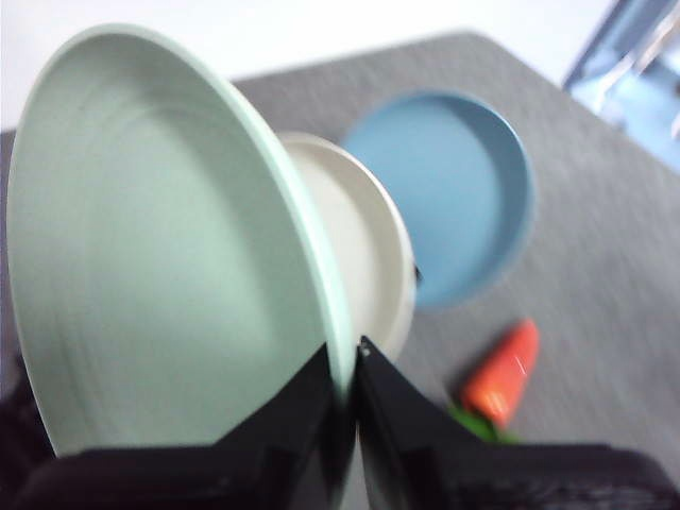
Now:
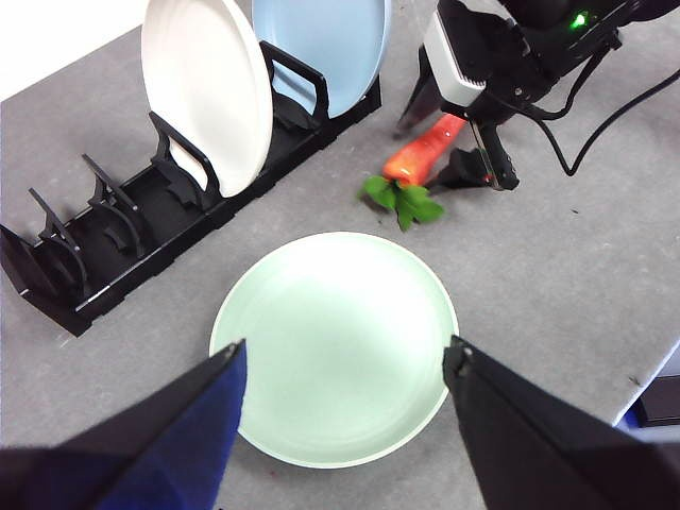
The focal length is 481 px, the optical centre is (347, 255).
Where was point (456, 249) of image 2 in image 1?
out of view
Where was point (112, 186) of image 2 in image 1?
hidden
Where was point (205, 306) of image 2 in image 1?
out of view
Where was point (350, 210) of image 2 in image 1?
hidden
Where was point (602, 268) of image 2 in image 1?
out of view
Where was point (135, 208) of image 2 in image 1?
hidden
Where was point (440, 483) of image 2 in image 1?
out of view
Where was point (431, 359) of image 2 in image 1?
out of view
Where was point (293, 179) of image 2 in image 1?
hidden
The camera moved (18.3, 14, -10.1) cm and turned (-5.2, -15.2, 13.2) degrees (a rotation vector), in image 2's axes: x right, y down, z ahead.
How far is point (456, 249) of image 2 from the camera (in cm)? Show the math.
Match in image 1: out of view, so can't triangulate
Depth ~ 44.7 cm
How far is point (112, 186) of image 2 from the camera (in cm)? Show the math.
Match in image 1: hidden, so can't triangulate
Depth ~ 48.2 cm
